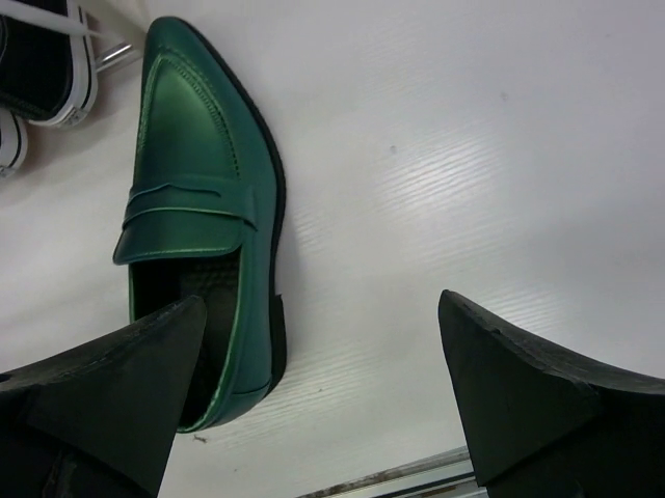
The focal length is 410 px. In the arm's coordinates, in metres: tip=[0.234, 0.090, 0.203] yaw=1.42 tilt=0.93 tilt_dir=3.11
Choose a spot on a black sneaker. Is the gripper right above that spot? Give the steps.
Black sneaker: at (47, 66)
Where the gripper would land: (364, 286)
Offset right in the image ≈ -0.212 m
Offset up in the image ≈ 0.157 m
Image right, in the arm's axes = (cos(yaw), sin(yaw)) = (cos(1.42), sin(1.42)) = (0.150, 0.989)
Image up, in the arm's axes = (-sin(yaw), cos(yaw)) = (-0.989, 0.150)
Move = offset right × image right + offset up × image up = -0.212 × (0.150, 0.989) + 0.157 × (-0.989, 0.150) = (-0.187, -0.186) m
Target = tip + move = (0.234, 0.090) + (-0.187, -0.186) = (0.047, -0.096) m
Length of the move = √((-0.187)² + (-0.186)²) = 0.264 m
Lined up (within 0.02 m)? 0.264 ≥ 0.02, so no
